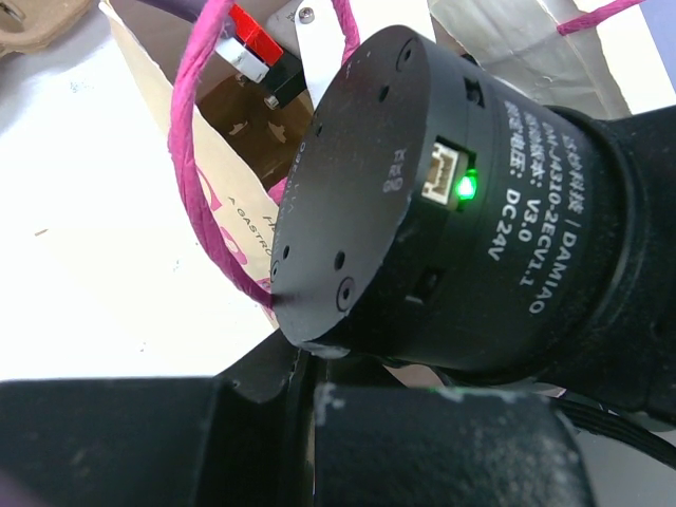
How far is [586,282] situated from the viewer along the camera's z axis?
0.08 metres

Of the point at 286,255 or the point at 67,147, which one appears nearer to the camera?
the point at 286,255

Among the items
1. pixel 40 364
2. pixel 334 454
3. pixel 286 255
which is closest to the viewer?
pixel 334 454

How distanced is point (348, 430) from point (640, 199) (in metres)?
0.08

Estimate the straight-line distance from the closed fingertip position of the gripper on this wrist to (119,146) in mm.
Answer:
309

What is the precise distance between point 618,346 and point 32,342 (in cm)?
41.8

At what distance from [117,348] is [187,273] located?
89 mm

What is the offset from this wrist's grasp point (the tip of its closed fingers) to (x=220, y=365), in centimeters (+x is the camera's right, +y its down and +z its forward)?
(-10.4, 8.4, 24.0)

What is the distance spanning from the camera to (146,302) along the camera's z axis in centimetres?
37.3

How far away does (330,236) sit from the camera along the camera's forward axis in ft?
0.31

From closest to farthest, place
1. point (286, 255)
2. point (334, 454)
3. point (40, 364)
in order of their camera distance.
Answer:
point (334, 454) < point (286, 255) < point (40, 364)

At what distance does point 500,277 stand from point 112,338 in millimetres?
374

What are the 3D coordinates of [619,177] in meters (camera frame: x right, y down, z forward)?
(0.058, -0.016, 0.084)

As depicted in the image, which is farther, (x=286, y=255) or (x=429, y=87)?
(x=286, y=255)

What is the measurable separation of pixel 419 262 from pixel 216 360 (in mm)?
351

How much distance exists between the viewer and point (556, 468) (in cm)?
2.9

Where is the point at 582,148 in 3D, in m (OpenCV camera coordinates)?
(0.051, -0.023, 0.085)

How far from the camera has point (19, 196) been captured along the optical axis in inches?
13.67

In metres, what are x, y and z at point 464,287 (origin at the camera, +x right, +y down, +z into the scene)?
(0.024, 0.006, 0.079)

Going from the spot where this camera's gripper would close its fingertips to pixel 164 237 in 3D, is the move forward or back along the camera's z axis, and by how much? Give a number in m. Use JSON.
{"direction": "forward", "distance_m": 0.227}

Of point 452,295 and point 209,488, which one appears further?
point 452,295

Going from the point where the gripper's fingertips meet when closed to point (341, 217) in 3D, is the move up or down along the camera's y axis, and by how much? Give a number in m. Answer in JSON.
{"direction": "up", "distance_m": 0.026}

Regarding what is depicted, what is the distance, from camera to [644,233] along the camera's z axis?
0.264 feet

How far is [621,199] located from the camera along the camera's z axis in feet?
0.27

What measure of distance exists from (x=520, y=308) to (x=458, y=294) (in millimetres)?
14

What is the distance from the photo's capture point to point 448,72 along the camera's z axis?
0.254 feet

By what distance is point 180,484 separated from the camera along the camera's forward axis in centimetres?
3.0
